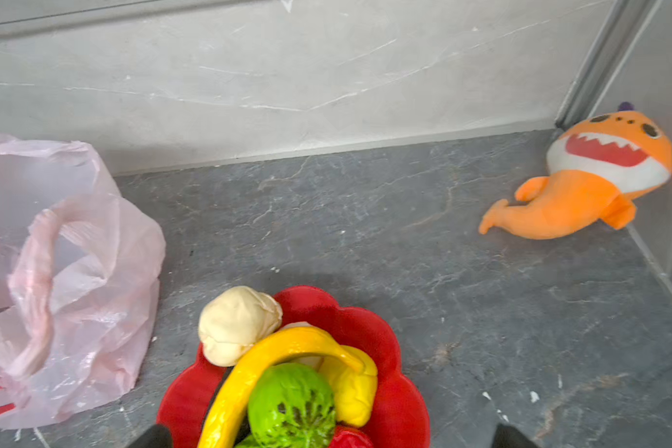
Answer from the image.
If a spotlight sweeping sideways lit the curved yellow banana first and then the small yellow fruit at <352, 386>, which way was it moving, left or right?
right
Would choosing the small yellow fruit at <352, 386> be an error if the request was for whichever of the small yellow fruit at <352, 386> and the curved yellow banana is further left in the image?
yes
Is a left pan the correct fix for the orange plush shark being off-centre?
no
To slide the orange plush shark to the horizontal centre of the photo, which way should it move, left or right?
left
